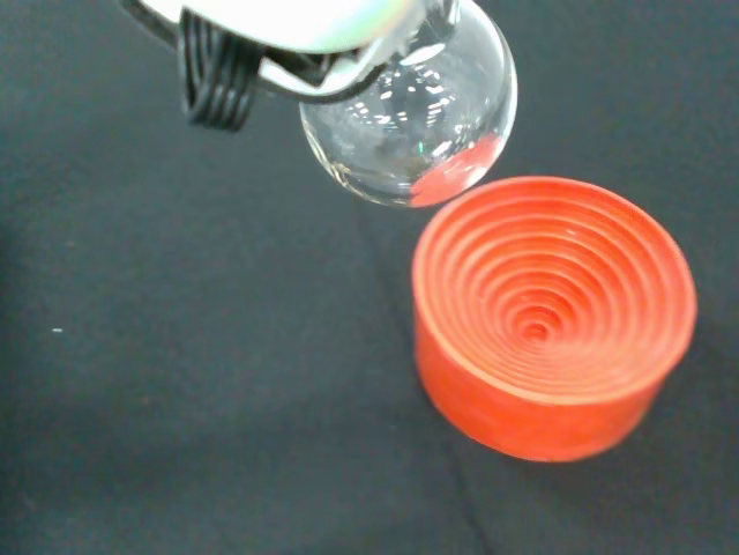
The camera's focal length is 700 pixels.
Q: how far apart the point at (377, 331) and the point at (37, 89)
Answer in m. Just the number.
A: 0.245
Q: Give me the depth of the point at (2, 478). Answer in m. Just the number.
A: 0.270
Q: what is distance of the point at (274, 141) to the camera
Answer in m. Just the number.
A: 0.371
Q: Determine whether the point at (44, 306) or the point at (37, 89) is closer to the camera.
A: point at (44, 306)
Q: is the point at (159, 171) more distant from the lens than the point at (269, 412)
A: Yes.
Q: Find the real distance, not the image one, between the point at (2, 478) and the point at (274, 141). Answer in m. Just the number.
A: 0.200
